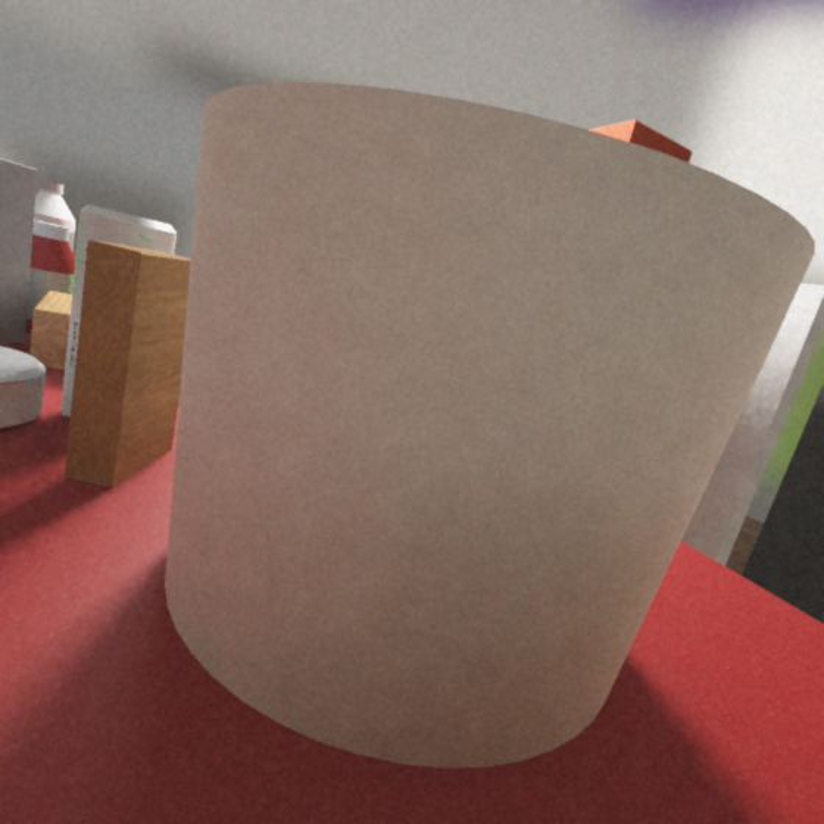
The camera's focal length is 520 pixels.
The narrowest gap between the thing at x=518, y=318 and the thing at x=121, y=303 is 0.04 meters.
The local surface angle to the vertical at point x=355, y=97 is 3°.
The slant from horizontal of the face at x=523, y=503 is 87°.
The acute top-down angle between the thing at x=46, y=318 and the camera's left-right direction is 61°.
